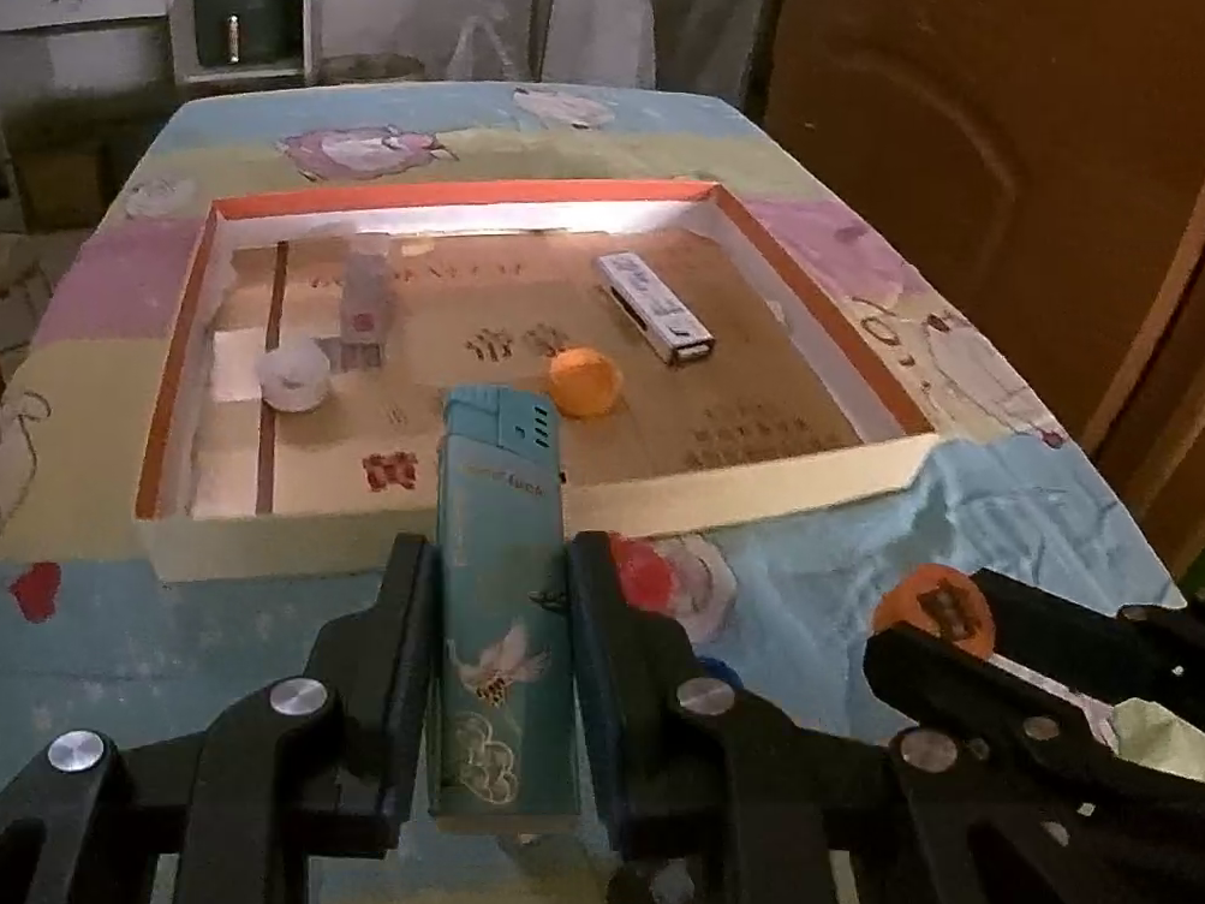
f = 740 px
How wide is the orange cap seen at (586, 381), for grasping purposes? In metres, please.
My estimate is 0.03 metres.
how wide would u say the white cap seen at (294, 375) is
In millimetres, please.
31 millimetres wide.
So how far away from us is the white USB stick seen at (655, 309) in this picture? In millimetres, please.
It's about 345 millimetres away.
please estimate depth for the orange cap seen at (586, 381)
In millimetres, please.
About 306 millimetres from the camera.
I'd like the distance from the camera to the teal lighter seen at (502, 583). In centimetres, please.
Depth: 12 centimetres.
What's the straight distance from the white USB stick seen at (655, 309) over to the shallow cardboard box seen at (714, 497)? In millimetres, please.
My estimate is 120 millimetres.
